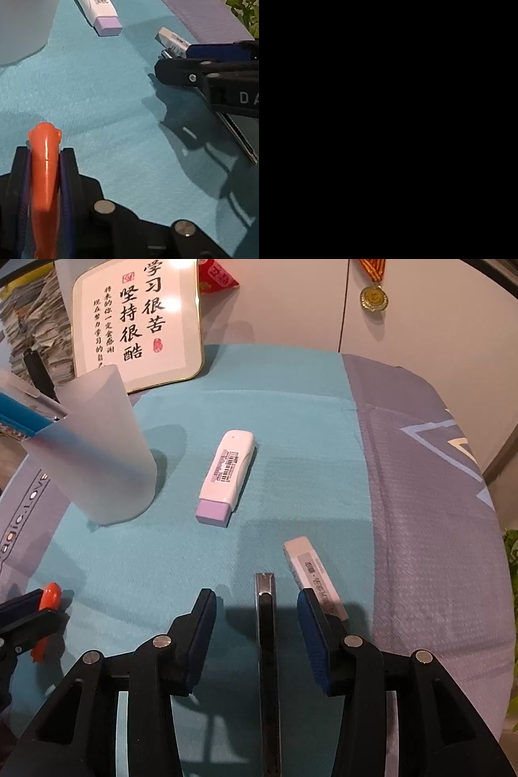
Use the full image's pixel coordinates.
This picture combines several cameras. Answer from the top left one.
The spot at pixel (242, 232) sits 0.17 m from the camera.
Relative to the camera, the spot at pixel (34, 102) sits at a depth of 0.15 m.
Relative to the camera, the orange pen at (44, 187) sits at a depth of 0.11 m.
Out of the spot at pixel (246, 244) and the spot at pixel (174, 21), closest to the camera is the spot at pixel (246, 244).
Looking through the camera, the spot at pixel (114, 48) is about 0.20 m away.
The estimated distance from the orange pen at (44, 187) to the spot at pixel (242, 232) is 0.14 m.
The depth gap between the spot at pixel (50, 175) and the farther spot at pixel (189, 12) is 0.18 m.
